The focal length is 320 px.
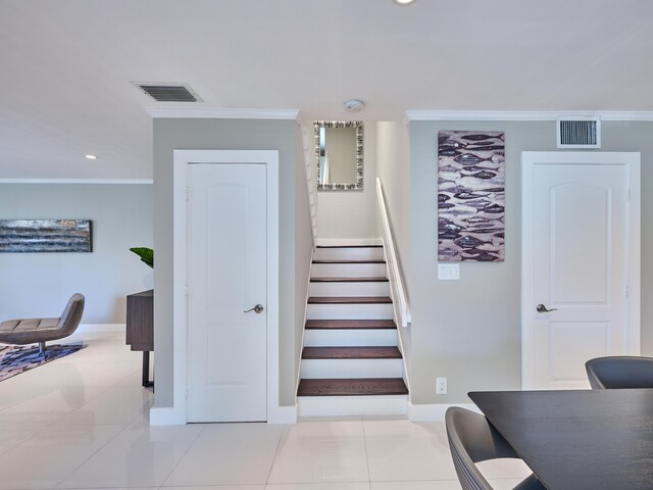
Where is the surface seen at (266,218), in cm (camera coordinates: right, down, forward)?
(-48, -21, 253)

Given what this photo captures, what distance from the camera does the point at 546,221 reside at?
2.57 meters

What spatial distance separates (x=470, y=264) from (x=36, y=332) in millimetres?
5163

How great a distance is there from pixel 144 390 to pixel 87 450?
98 centimetres

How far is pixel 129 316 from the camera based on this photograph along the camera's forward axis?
9.39ft

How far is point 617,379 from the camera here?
1683mm

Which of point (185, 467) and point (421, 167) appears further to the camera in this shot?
point (421, 167)

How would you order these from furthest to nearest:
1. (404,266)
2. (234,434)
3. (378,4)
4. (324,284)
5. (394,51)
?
(324,284)
(404,266)
(234,434)
(394,51)
(378,4)

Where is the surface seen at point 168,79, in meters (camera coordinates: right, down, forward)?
(-1.02, -1.07, 2.05)

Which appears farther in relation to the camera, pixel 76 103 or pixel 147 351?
pixel 147 351

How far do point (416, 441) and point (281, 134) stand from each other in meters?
2.53

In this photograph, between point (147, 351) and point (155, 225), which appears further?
point (147, 351)

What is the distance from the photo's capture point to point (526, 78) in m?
2.04

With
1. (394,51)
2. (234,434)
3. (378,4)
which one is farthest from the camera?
(234,434)

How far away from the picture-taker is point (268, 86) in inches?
84.1

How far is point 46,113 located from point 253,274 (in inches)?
84.7

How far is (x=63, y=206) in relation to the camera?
5160 mm

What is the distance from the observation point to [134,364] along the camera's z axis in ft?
12.7

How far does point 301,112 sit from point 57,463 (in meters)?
2.98

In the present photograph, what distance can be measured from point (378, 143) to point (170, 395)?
13.5ft

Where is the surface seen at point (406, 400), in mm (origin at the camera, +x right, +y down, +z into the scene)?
(663, 1288, 2619)

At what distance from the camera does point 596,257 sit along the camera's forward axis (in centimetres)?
256

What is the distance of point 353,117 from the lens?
2672 mm
